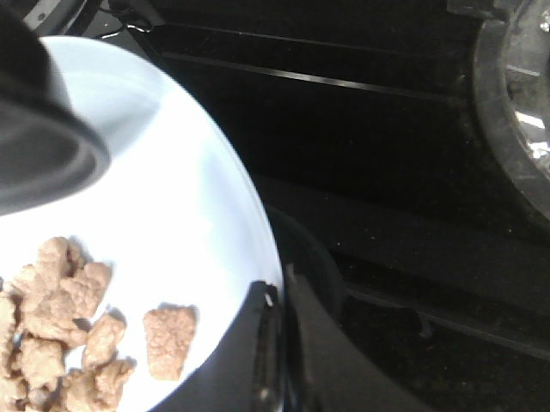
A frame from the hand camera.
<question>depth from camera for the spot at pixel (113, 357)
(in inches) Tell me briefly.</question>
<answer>The range from the camera to the spot at pixel (113, 357) is 5.7 in.</answer>
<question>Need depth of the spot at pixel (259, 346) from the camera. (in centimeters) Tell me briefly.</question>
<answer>From where the picture was taken, the spot at pixel (259, 346) is about 8.0 cm away.</answer>
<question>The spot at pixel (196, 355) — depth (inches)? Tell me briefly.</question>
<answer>Along the camera's viewing axis, the spot at pixel (196, 355) is 5.3 in out.</answer>
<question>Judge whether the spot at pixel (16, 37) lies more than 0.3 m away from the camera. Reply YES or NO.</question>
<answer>NO.</answer>
